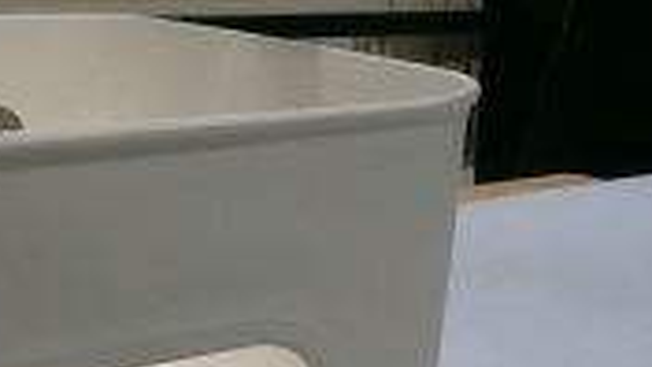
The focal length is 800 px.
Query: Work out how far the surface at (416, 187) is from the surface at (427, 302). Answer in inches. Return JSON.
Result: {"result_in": 1.0}
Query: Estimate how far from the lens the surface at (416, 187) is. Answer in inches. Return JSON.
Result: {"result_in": 5.6}
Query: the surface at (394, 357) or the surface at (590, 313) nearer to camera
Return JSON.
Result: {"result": "surface at (394, 357)"}
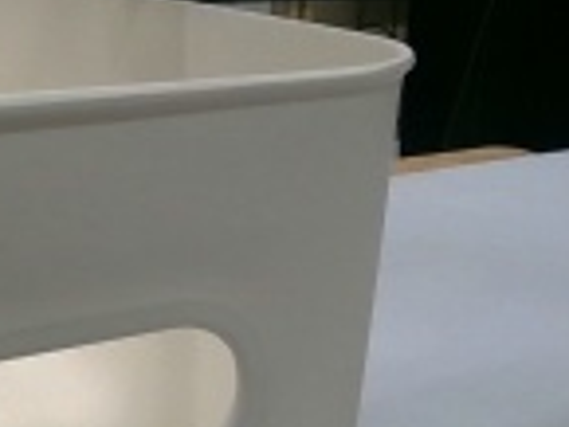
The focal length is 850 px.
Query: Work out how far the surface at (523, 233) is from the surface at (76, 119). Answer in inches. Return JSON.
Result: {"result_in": 17.7}
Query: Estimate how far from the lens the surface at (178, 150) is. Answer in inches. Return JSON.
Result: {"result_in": 4.6}
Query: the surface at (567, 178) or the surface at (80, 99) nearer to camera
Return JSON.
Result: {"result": "surface at (80, 99)"}
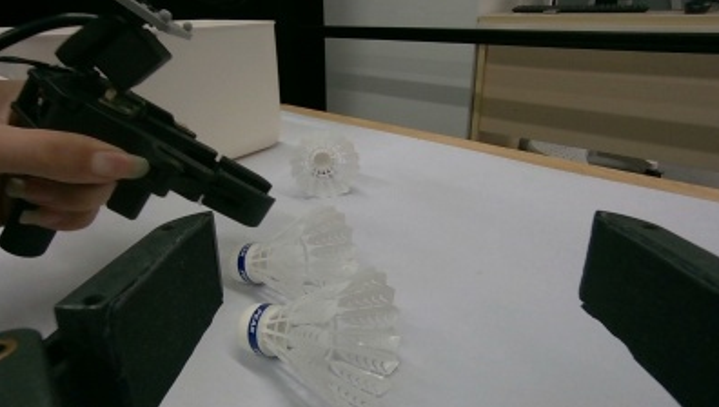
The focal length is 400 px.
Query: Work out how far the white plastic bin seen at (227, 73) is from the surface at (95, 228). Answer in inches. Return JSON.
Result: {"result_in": 7.8}
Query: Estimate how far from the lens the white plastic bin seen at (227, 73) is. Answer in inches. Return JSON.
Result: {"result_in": 16.4}
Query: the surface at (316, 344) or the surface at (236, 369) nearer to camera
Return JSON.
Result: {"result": "surface at (316, 344)"}
